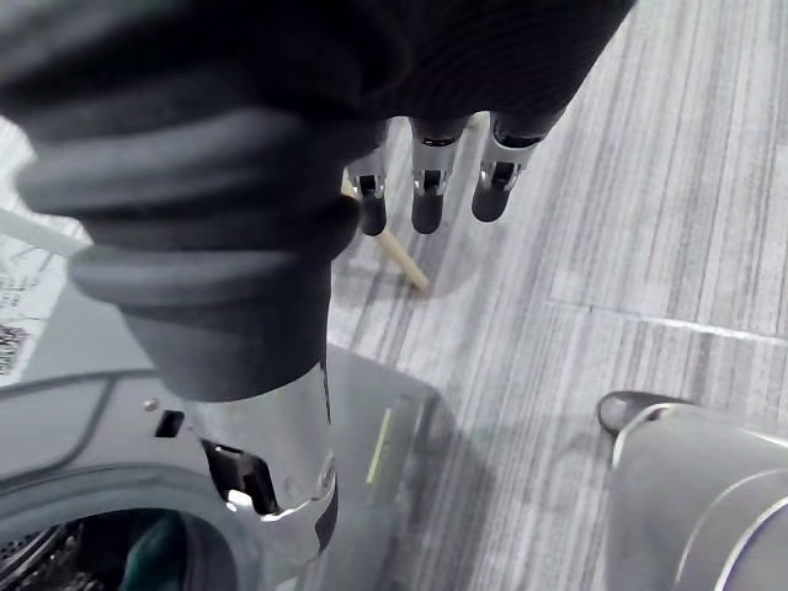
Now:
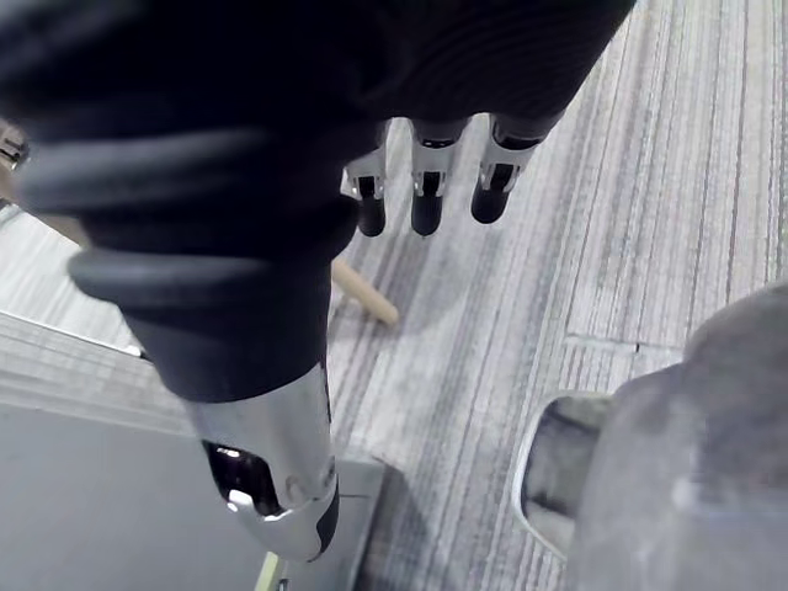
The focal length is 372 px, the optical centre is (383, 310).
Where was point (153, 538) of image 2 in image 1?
[344, 408]
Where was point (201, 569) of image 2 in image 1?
[357, 429]
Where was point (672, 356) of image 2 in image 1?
[611, 314]
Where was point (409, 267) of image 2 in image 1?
[434, 246]
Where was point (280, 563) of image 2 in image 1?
[383, 433]
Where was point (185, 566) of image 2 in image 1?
[352, 426]
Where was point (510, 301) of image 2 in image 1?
[511, 275]
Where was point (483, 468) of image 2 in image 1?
[492, 383]
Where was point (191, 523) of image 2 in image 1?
[356, 403]
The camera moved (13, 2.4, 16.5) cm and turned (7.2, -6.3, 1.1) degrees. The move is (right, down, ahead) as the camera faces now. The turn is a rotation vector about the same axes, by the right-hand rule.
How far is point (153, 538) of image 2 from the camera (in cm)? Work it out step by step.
Same point in image 1: (344, 408)
Lens distortion: small
Without the rotation = (344, 408) rotated by (-7.2, 6.3, -1.1) degrees = (387, 460)
Parallax in x = 387 - 153 = 234 px
Pixels from centre = 387 - 383 = 4 px
Depth = (focal length * move right - pixels from centre * move ahead) / parallax = (372 * 13 - 4 * 16.5) / 234 = (4836 - 66) / 234 = 4770 / 234 = 20.4 cm
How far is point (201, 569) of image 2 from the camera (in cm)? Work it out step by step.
Same point in image 1: (357, 429)
Lens distortion: small
Without the rotation = (357, 429) rotated by (-7.2, 6.3, -1.1) degrees = (401, 483)
Parallax in x = 401 - 201 = 200 px
Pixels from centre = 401 - 383 = 18 px
Depth = (focal length * move right - pixels from centre * move ahead) / parallax = (372 * 13 - 18 * 16.5) / 200 = (4836 - 297) / 200 = 4539 / 200 = 22.7 cm
